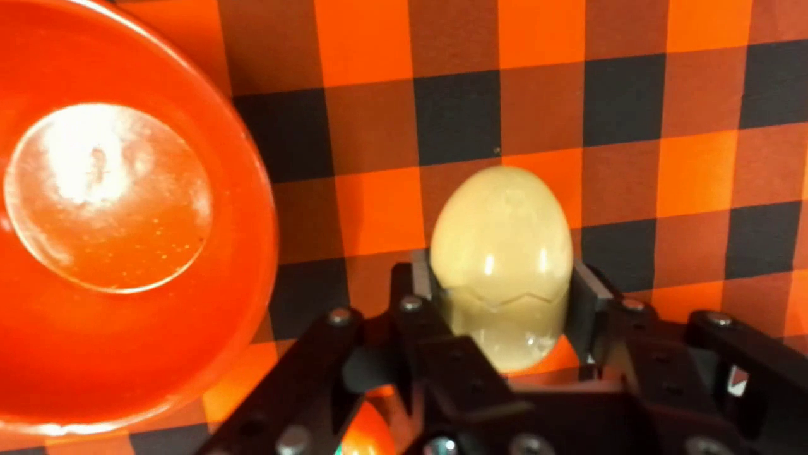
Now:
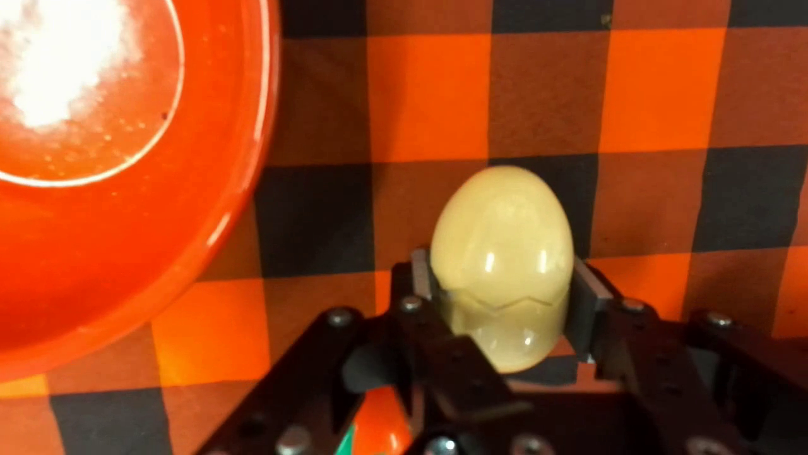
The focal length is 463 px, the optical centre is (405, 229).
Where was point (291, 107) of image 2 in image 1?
[286, 225]
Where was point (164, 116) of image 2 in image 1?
[201, 239]
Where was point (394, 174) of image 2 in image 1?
[362, 263]
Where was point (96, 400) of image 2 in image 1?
[163, 434]
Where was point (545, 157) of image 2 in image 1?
hidden
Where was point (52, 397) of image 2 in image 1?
[132, 434]
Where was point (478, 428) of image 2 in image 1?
on the gripper
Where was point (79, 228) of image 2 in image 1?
[150, 321]
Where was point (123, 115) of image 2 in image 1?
[173, 242]
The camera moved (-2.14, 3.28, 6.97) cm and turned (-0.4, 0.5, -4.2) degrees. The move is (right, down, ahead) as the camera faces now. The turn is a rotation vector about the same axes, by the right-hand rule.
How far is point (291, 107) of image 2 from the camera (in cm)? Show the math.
In image 1: (286, 225)
Lens distortion: small
Corrected for the turn = (286, 225) rotated by (0.4, -0.5, 4.2) degrees = (282, 213)
Disparity in y = 213 - 107 = 106 px
Pixels from centre = 213 - 229 = -16 px
Depth = (focal length * move down - pixels from centre * move ahead) / disparity = (463 * 3.28 - (-16) * 6.97) / 106 = (1518.64 - (-111.52)) / 106 = 1630.16 / 106 = 15.4 cm
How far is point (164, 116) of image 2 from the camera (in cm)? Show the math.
In image 1: (201, 239)
Lens distortion: small
Corrected for the turn = (201, 239) rotated by (0.4, -0.5, 4.2) degrees = (196, 221)
Disparity in y = 221 - 116 = 105 px
Pixels from centre = 221 - 229 = -8 px
Depth = (focal length * move down - pixels from centre * move ahead) / disparity = (463 * 3.28 - (-8) * 6.97) / 105 = (1518.64 - (-55.76)) / 105 = 1574.4 / 105 = 15.0 cm
